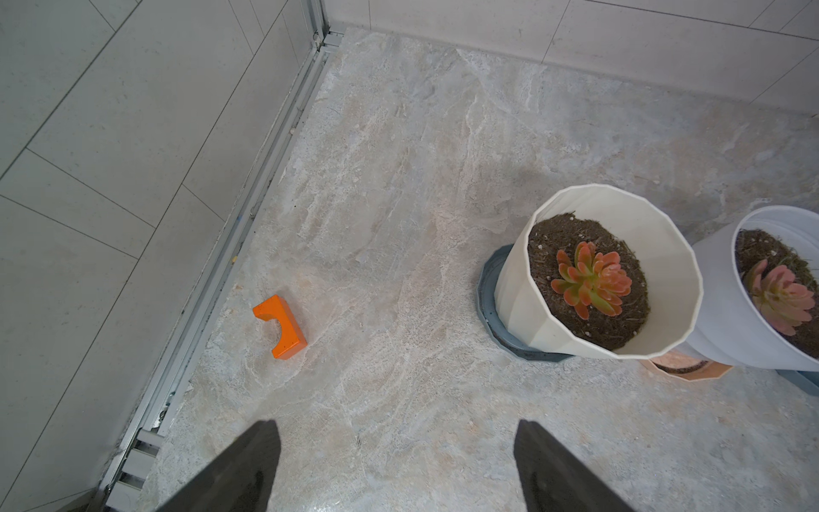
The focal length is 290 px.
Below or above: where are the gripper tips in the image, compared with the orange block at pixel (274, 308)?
below
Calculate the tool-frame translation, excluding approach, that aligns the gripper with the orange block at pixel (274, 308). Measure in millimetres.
left by 135 millimeters; down by 89 millimeters
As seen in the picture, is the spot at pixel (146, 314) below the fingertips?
no
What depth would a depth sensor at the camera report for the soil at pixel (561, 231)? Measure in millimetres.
~278 millimeters
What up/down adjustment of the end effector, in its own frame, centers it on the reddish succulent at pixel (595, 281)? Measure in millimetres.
down by 32 millimeters
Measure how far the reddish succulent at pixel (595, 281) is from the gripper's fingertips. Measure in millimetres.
~230 millimeters
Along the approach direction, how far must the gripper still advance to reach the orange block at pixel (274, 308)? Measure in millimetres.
~198 millimeters
